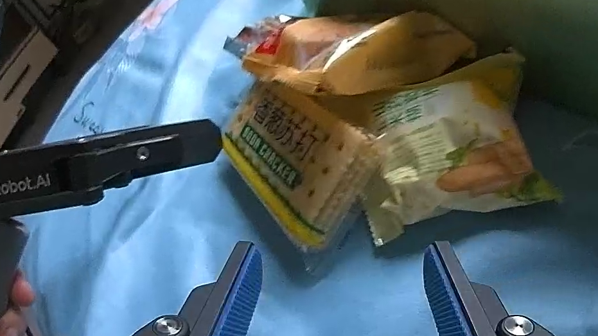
Query: which way would the green-and-white bag near <449, 146> have to go, left or right, to be in the middle of the frame horizontally?
Result: left
Query: For moving the green box near <592, 43> to the soda cracker pack, state the direction in the image: up or down.
Result: down
Query: To head to the green-and-white bag near <449, 146>, should the tan bag near <366, 51> move down or up in the image?
Result: down
Query: For the green box near <592, 43> to end up at the tan bag near <366, 51>, does it shift right or left?
Result: left
Query: Toward which side of the frame must the soda cracker pack be moved to get to the green-and-white bag near <449, 146>? Say left or right.
Result: right
Query: Assess: is the soda cracker pack too wide for a finger spread of 12 cm? Write 1 for yes and 0 for no.
Result: 0
